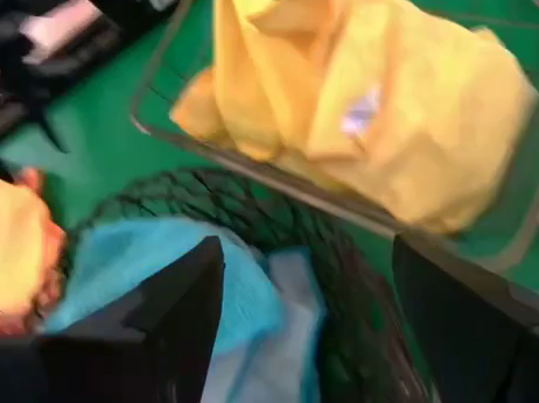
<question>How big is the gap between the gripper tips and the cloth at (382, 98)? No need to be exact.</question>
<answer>That's about 0.17 metres.</answer>
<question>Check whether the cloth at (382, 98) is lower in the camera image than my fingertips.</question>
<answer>No.</answer>
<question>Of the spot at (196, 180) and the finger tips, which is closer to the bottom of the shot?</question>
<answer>The finger tips are nearer the bottom of the shot than the spot at (196, 180).</answer>
